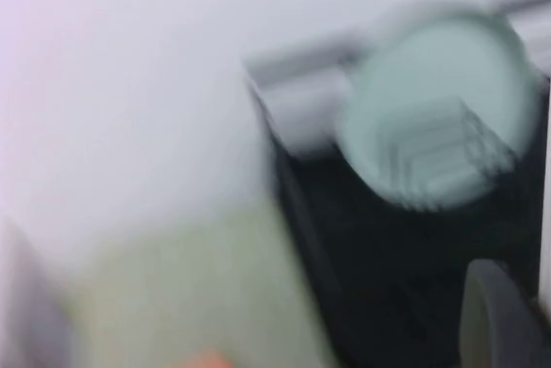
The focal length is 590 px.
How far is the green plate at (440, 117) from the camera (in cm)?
53.7
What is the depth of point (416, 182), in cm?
58.5
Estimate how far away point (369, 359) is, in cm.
46.1
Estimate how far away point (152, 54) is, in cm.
59.9
